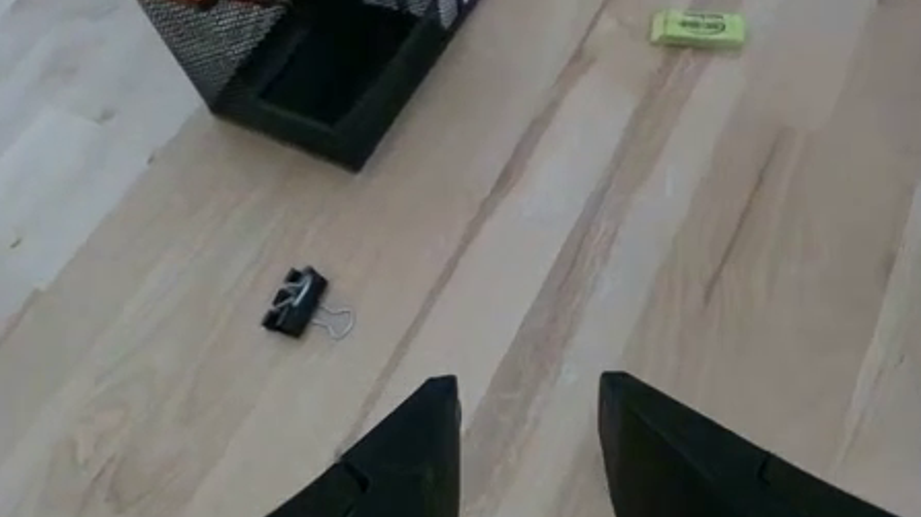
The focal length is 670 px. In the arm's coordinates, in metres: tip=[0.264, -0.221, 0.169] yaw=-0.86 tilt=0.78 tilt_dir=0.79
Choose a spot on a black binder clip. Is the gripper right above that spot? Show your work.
Black binder clip: at (295, 312)
Going straight down, the gripper lands at: (522, 507)
Offset right in the picture ≈ -0.104 m
Offset up in the picture ≈ 0.089 m
Picture right, in the arm's axes = (cos(yaw), sin(yaw)) = (cos(-0.86), sin(-0.86)) = (0.652, -0.758)
Picture up, in the arm's axes = (-sin(yaw), cos(yaw)) = (0.758, 0.652)
Move = offset right × picture right + offset up × picture up = -0.104 × (0.652, -0.758) + 0.089 × (0.758, 0.652) = (0.000, 0.137) m
Target = tip + move = (0.264, -0.221) + (0.000, 0.137) = (0.264, -0.084) m
Distance to move = √(0.000² + 0.137²) = 0.137 m
Lined up (within 0.02 m)? 0.137 ≥ 0.02, so no
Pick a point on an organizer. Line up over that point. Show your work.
Organizer: at (303, 66)
Going straight down, the gripper lands at: (522, 507)
Offset right in the picture ≈ -0.118 m
Offset up in the picture ≈ 0.243 m
Picture right, in the arm's axes = (cos(yaw), sin(yaw)) = (cos(-0.86), sin(-0.86)) = (0.652, -0.758)
Picture up, in the arm's axes = (-sin(yaw), cos(yaw)) = (0.758, 0.652)
Move = offset right × picture right + offset up × picture up = -0.118 × (0.652, -0.758) + 0.243 × (0.758, 0.652) = (0.107, 0.248) m
Target = tip + move = (0.264, -0.221) + (0.107, 0.248) = (0.371, 0.027) m
Distance to move = √(0.107² + 0.248²) = 0.270 m
Already lined up (within 0.02 m)? 0.270 ≥ 0.02, so no
